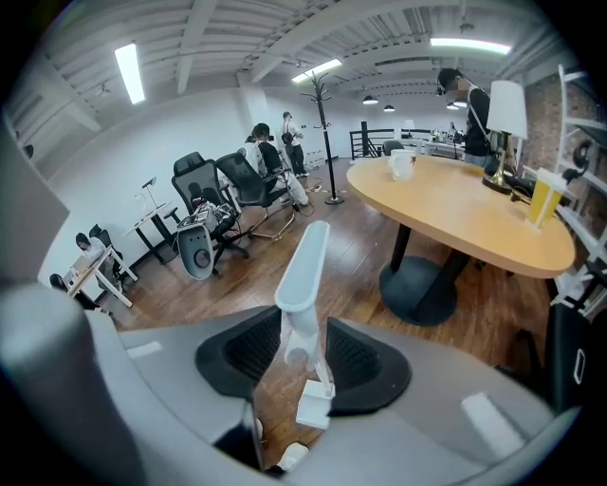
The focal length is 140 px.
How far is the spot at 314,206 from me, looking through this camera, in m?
~1.975 m.
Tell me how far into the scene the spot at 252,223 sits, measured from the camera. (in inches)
~76.6 in.
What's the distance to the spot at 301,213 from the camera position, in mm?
~1886 mm.
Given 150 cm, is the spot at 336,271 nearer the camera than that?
Yes.
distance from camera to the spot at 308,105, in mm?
~3421 mm.
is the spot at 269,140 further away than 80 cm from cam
Yes.
